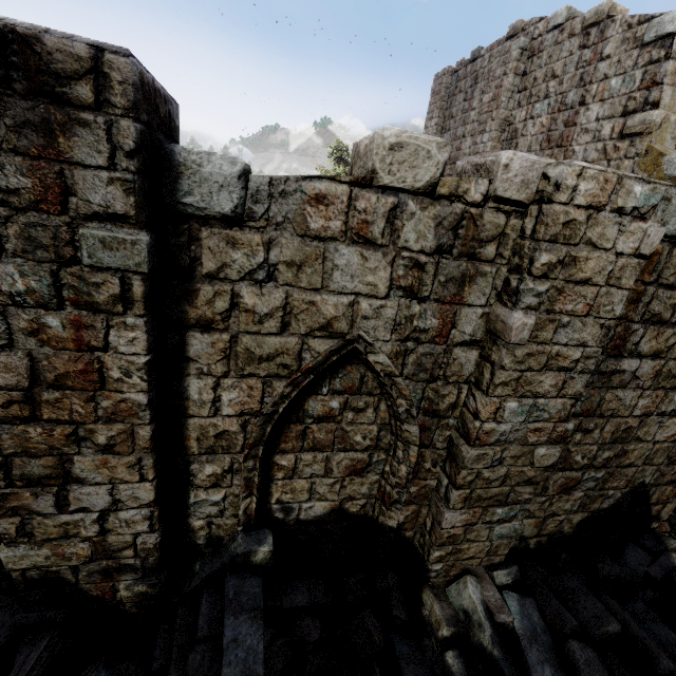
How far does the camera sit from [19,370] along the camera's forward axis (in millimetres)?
2535

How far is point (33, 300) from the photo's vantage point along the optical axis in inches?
94.4

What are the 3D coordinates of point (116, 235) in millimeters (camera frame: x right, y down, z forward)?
(-1529, -712, 2336)

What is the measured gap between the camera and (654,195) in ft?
10.4

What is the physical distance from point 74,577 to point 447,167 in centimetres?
1737

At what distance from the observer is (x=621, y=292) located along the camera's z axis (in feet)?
11.6

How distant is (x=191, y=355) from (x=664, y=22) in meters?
11.6

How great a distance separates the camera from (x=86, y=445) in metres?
2.90

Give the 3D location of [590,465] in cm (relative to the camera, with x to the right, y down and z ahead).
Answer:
(387, 195, 518)

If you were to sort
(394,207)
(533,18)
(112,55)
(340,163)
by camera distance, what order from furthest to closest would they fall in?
(340,163), (533,18), (394,207), (112,55)

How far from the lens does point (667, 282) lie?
13.5 ft

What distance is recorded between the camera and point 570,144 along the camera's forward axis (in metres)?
9.29

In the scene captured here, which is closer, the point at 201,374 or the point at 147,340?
the point at 147,340

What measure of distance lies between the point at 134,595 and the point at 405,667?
10.4 ft

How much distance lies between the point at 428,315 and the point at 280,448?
2.36 meters

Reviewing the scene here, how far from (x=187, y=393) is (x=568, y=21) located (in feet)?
45.7

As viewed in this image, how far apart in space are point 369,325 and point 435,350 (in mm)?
855

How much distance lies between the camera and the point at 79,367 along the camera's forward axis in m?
2.64

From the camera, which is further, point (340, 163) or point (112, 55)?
point (340, 163)

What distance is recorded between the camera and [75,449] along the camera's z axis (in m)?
2.90

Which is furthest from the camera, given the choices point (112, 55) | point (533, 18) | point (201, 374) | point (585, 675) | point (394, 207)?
point (533, 18)

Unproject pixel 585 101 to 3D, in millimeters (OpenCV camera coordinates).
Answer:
(6555, -6248, 8945)
